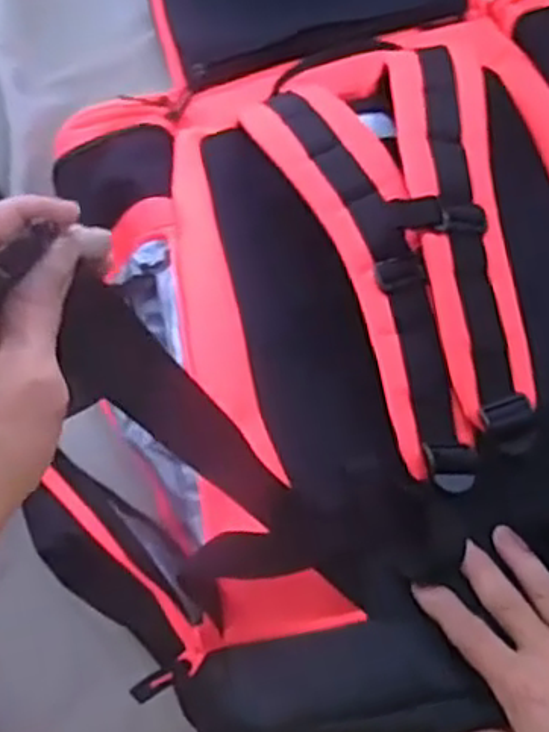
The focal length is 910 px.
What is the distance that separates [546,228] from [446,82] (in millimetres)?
133

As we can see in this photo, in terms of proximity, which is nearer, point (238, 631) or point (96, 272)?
point (96, 272)

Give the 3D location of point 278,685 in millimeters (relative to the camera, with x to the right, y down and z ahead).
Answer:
(3, 175, 492)

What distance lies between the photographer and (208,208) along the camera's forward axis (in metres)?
0.701

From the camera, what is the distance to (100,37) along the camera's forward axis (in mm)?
892

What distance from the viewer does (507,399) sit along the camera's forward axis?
534 millimetres

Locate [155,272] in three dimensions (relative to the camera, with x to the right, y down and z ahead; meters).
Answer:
(-0.087, -0.070, 0.704)

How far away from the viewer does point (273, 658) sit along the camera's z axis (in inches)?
19.63

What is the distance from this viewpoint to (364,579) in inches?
20.81

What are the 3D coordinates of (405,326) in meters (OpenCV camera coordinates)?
(0.082, -0.024, 0.561)

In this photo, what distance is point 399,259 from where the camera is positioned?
569 mm

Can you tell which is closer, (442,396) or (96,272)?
(96,272)

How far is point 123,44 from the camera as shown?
2.922ft

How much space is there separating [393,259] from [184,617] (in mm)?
250

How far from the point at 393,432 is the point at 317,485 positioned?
0.058 m

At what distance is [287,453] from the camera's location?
0.575 m

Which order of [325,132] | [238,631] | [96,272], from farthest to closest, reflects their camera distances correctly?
[325,132], [238,631], [96,272]

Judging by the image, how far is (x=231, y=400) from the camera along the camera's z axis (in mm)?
594

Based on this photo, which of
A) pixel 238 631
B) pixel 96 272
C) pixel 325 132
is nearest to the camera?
pixel 96 272

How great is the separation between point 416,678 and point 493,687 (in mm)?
44

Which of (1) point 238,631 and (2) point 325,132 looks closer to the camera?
(1) point 238,631

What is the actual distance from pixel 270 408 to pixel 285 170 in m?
0.169

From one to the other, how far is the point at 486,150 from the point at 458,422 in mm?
184
